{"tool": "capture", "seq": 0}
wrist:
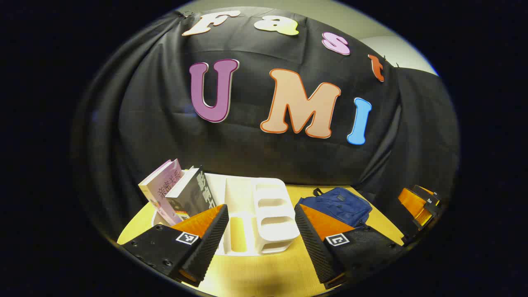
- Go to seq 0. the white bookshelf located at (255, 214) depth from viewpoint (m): 0.272
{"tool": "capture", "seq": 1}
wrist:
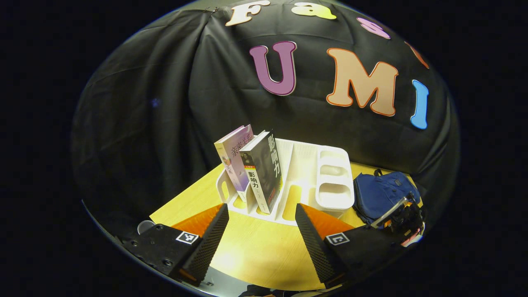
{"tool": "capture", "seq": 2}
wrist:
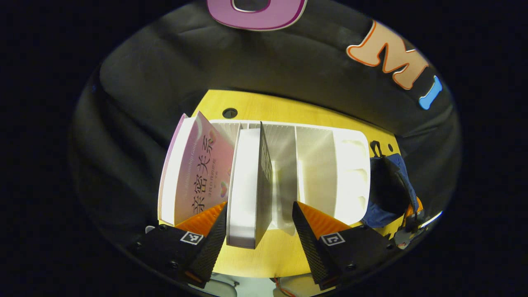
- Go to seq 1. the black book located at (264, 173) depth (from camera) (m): 0.324
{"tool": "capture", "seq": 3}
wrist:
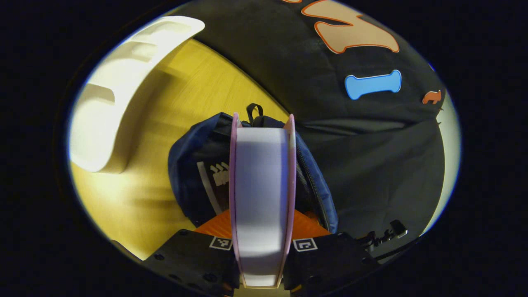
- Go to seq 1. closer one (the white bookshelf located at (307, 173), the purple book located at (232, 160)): purple book
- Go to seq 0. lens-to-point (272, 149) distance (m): 0.592
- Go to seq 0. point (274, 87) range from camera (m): 0.446
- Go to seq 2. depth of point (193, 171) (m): 0.135
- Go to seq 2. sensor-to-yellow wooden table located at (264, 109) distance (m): 0.468
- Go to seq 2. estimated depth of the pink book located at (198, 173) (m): 0.143
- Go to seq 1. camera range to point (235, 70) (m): 0.540
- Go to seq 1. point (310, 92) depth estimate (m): 0.480
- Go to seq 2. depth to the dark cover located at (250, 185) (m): 0.132
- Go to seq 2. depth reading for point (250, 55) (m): 0.266
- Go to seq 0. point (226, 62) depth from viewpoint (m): 0.345
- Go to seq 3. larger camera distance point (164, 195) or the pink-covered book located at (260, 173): point (164, 195)
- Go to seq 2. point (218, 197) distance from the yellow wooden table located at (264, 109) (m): 0.386
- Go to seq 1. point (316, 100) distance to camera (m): 0.494
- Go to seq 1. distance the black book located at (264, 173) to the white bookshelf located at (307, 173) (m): 0.227
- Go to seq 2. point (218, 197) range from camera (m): 0.190
